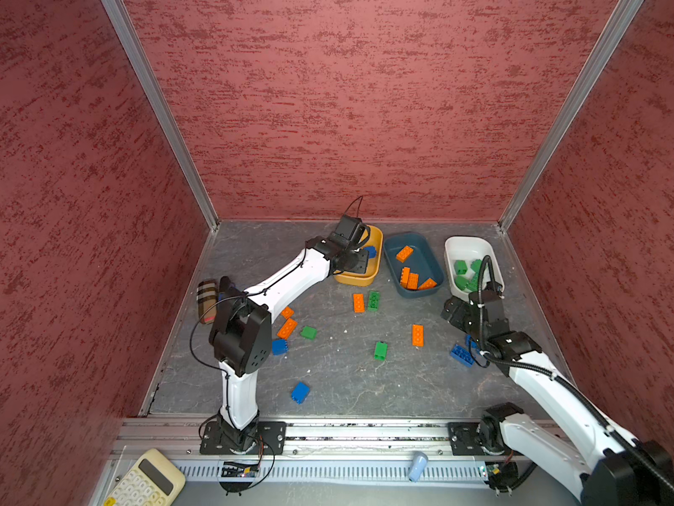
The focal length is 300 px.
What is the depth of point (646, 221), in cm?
68.7
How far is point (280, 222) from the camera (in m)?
1.236
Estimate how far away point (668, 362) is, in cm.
63.7
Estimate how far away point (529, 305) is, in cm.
104.4
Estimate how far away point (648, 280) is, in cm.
68.4
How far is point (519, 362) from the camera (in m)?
0.552
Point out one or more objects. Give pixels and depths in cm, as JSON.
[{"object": "orange lego", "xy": [429, 283], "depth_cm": 104.3}, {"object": "orange lego", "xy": [285, 331], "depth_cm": 93.6}, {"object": "blue lego", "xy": [300, 391], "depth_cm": 83.3}, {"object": "orange small lego", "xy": [413, 283], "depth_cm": 104.1}, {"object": "orange lego upright", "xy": [359, 305], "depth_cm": 99.4}, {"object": "green lego upside down", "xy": [374, 296], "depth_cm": 100.3}]
